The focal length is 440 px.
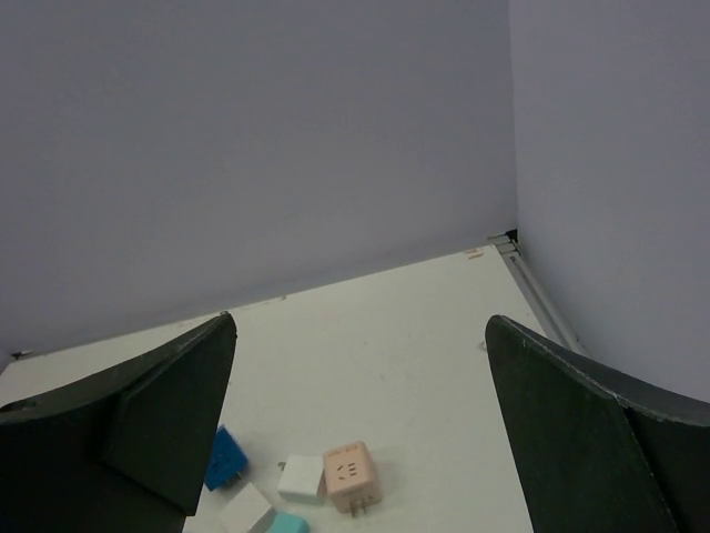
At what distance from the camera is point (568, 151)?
1.971 ft

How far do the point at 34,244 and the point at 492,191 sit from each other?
90.7 cm

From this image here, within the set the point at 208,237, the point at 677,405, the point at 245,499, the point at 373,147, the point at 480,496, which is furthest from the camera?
the point at 208,237

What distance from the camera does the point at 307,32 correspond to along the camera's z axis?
0.667 metres

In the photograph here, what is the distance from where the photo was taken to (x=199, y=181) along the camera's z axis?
79.6 centimetres

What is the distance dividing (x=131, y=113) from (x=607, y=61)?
2.281ft

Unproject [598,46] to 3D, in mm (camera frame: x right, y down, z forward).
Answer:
(255, -247, 468)

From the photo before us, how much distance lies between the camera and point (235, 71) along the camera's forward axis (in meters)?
0.692

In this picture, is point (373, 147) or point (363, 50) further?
point (373, 147)

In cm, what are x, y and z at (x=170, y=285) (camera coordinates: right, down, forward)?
(-41.3, 2.7, 92.8)

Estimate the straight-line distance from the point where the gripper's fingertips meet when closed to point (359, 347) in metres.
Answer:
0.615

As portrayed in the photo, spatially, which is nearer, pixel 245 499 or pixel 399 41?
pixel 245 499

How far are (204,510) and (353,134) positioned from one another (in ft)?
2.055

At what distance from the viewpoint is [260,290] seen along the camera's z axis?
3.137 feet

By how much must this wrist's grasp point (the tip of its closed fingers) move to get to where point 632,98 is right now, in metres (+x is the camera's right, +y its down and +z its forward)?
(0.270, -0.192, 0.281)

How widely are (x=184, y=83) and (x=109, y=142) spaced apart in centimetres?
17.5

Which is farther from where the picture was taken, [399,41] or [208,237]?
[208,237]

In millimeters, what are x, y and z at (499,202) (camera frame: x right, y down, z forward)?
(274, -142, 878)

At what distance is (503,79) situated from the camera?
73.3cm

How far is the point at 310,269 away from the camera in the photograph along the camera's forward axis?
3.056 ft

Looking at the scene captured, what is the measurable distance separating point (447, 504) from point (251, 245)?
595 mm

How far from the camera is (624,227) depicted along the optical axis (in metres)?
0.504

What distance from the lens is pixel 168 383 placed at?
100 mm

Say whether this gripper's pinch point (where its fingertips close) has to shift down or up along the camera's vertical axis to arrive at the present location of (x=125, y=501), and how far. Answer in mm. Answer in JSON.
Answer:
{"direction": "down", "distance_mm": 26}

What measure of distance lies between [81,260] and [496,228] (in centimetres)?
85.4

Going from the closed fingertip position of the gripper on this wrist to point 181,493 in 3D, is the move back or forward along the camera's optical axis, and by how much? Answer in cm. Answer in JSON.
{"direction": "back", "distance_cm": 4.3}

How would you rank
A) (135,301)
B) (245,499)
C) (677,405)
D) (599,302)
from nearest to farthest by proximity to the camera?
(677,405), (245,499), (599,302), (135,301)
